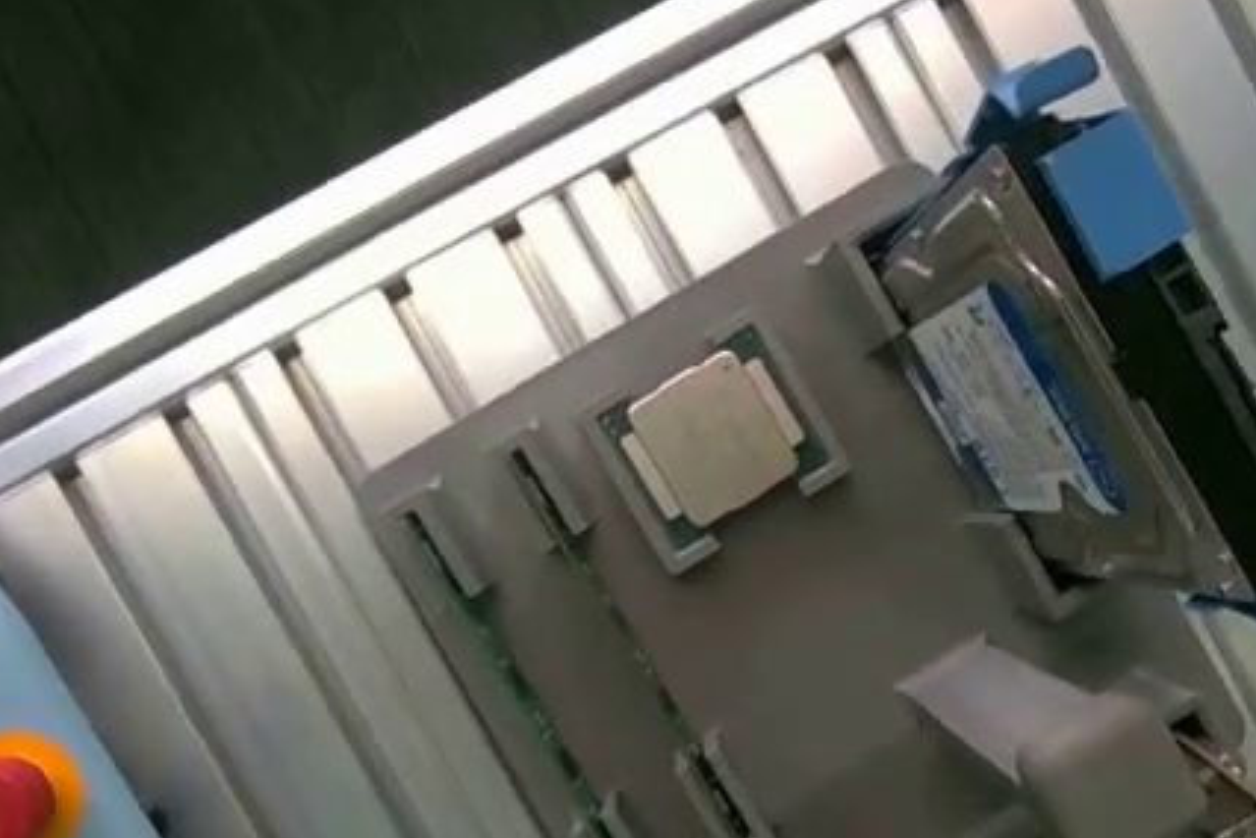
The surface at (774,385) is 0.6 inches above the work surface.
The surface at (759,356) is 0.7 inches above the work surface.
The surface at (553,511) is 1.1 inches above the work surface.
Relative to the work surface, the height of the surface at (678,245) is 0.0 inches.
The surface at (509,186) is 0.0 inches above the work surface.
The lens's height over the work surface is 14.7 inches.
